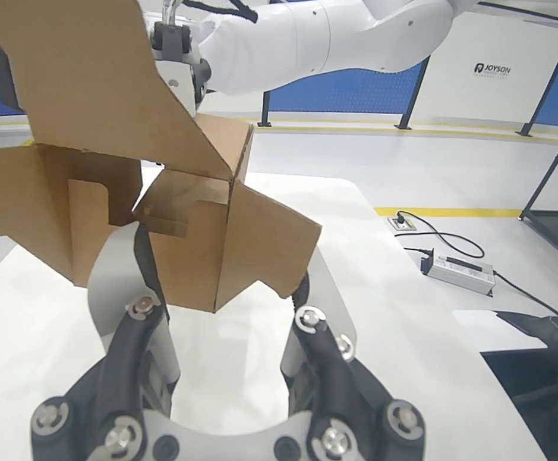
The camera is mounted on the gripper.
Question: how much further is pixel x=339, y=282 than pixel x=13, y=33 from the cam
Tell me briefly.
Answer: Depth-wise, pixel x=339, y=282 exceeds pixel x=13, y=33 by 0.34 m.

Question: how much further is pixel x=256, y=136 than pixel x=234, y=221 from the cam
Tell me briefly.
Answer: Depth-wise, pixel x=256, y=136 exceeds pixel x=234, y=221 by 2.69 m.

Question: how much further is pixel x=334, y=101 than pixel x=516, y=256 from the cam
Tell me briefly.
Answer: Depth-wise, pixel x=334, y=101 exceeds pixel x=516, y=256 by 1.54 m.

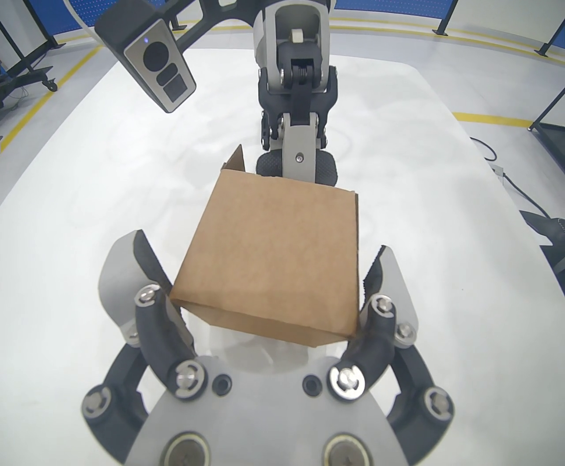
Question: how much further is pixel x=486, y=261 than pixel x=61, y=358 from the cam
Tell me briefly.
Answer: Depth-wise, pixel x=486, y=261 exceeds pixel x=61, y=358 by 0.05 m.

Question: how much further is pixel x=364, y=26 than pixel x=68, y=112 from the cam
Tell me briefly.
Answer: Depth-wise, pixel x=364, y=26 exceeds pixel x=68, y=112 by 0.76 m.

